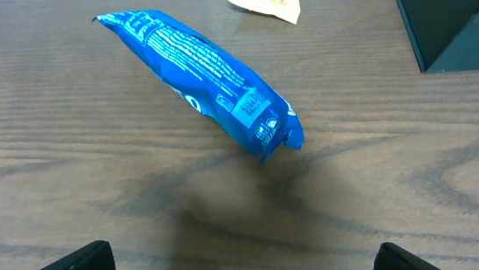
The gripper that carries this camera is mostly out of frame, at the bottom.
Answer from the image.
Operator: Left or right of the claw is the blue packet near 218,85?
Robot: Left.
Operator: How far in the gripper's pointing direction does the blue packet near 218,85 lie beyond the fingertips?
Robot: Approx. 12.1 cm.
